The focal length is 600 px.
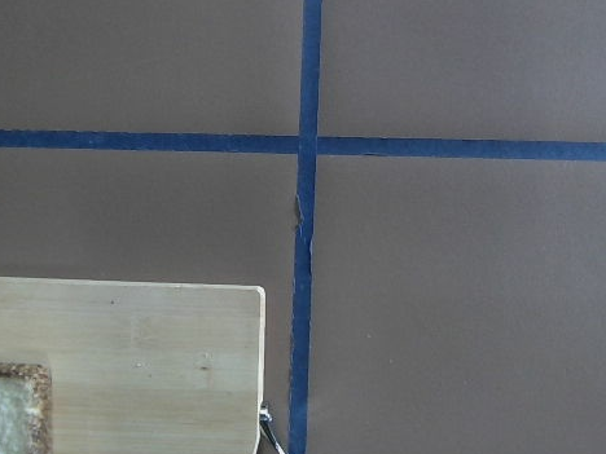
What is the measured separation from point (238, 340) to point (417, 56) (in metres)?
0.185

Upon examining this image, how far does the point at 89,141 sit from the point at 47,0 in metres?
0.086

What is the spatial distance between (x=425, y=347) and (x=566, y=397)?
81 millimetres

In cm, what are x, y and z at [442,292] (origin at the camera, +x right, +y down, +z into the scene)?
(7.7, 3.7, 33.0)

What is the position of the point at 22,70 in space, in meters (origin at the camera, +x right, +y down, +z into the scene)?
(-0.162, -0.090, 0.349)

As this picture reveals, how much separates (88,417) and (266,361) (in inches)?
3.93

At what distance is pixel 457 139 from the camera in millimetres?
330

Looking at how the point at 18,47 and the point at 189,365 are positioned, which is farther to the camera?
the point at 18,47

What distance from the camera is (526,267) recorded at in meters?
0.327

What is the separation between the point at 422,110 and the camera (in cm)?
33.2

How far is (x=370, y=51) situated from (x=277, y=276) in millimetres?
137

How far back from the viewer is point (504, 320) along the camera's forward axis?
32.8cm

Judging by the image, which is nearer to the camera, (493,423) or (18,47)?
(493,423)

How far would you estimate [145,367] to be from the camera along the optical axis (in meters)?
0.327

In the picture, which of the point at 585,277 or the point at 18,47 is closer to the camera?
the point at 585,277

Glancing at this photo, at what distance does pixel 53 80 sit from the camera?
1.139ft

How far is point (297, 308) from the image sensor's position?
335 millimetres

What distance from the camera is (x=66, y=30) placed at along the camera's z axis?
1.139 ft

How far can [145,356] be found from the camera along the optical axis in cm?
32.7

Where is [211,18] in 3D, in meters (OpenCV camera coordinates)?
(-0.052, -0.119, 0.341)

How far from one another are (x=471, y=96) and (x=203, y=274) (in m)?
0.180
